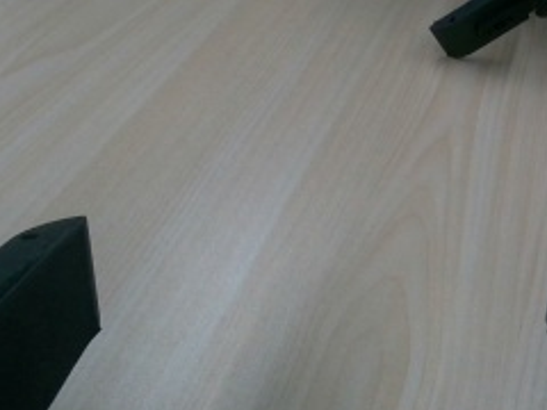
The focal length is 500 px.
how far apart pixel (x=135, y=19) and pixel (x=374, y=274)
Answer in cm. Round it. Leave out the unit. 19
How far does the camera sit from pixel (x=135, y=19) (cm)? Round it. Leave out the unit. 26
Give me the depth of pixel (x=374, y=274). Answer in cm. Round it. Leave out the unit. 18
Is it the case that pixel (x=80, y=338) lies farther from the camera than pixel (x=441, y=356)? Nope.
